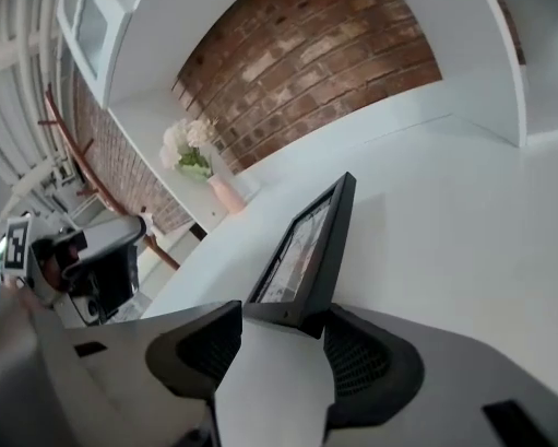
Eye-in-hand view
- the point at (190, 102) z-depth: 0.55 m
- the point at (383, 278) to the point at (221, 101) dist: 0.70 m
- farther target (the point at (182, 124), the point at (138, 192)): the point at (138, 192)
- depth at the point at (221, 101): 0.51 m
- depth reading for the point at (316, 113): 0.44 m
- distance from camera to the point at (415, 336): 0.09 m
